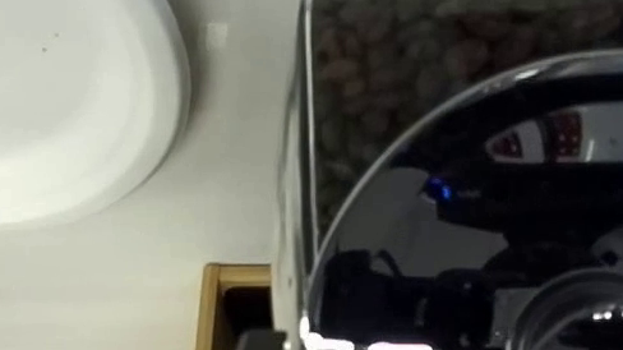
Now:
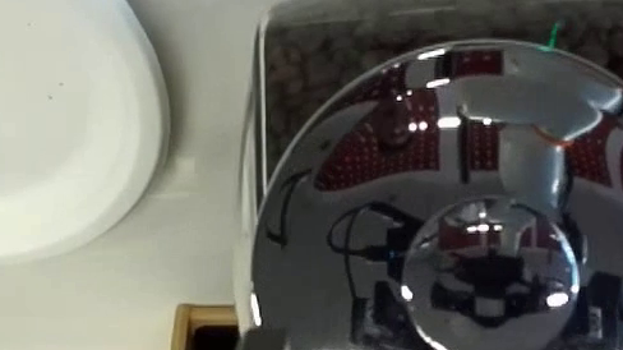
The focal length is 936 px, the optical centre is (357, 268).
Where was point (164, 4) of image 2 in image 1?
out of view
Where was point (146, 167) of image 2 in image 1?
[165, 127]
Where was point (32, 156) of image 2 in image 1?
[28, 114]
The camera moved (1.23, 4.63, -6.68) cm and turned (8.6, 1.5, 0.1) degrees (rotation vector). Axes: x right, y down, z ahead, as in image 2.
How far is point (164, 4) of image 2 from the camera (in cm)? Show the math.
Same point in image 1: out of view, so can't triangulate
Estimated depth ≈ 36.7 cm
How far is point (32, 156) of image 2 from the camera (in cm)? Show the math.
Same point in image 1: (28, 114)
Lens distortion: small
Corrected for the turn = (28, 114) rotated by (-8.6, -1.5, -0.1) degrees = (5, 256)
Parallax in y = 256 − 156 = 100 px
Pixels from centre = 256 − 268 = -12 px
Depth = (focal length × move down − pixels from centre × move ahead) / parallax = (936 × 4.63 − (-12) × (-6.68)) / 100 = (4333.68 − 80.16) / 100 = 4253.52 / 100 = 42.5 cm
